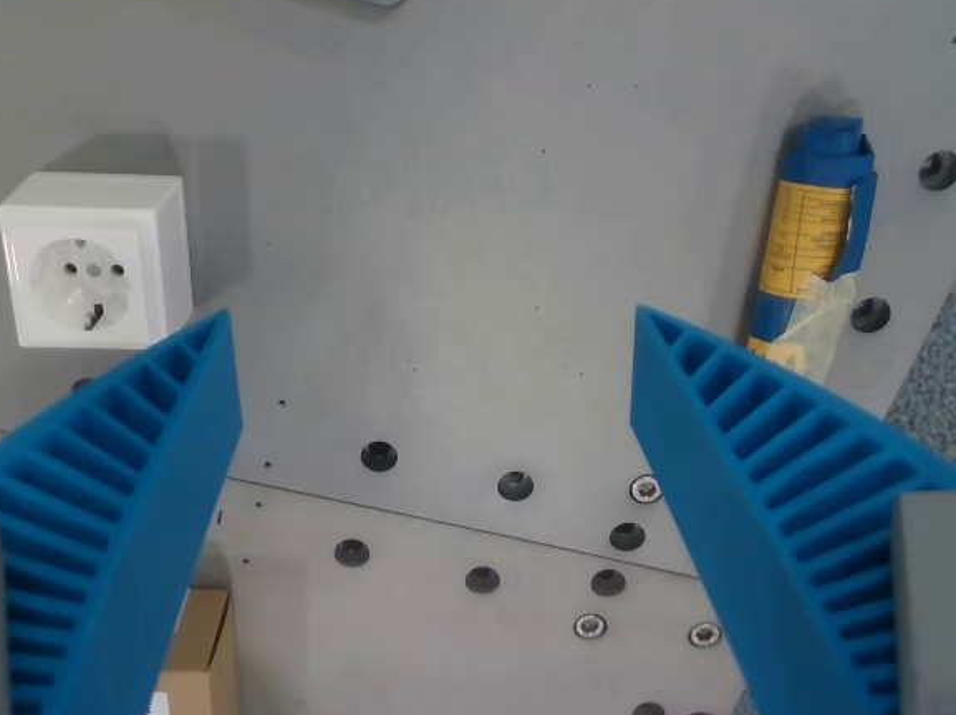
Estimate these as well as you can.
1. To get the white socket onto the cardboard box located at (199,679), is the required image direction down or up?
down
2. which way must the white socket travel sideways to end up centred in the photo?
right
3. If the camera stays put, does the cardboard box located at (199,679) need to go right or left to end up horizontally centred?
right
4. Estimate the width of the white socket: is it below 50 mm? (yes/no)
no
